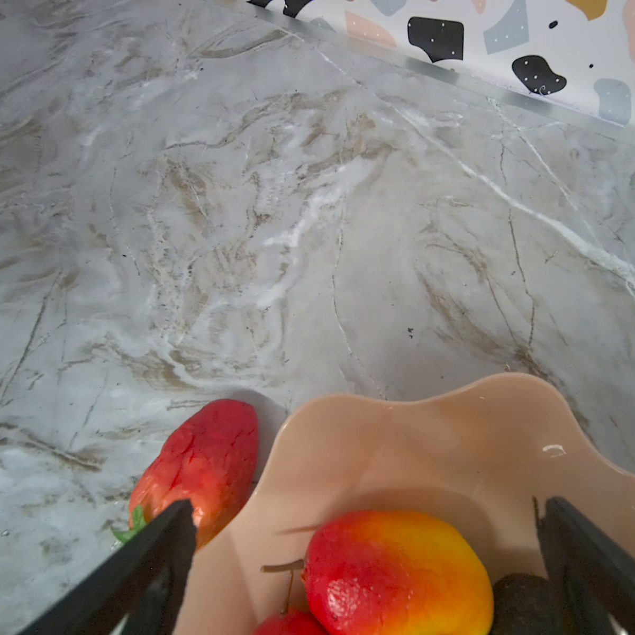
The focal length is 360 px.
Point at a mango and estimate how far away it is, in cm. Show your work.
Position in the image: (396, 576)
Endpoints: (303, 572), (486, 572)
Size in the image = 486 - 303 = 183 px
True size: about 7.9 cm
Depth = focal length * true size / size in the image = 360 * 7.9 / 183 = 15.5 cm
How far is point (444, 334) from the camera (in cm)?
23.7
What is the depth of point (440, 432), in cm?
17.6
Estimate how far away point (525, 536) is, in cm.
18.0
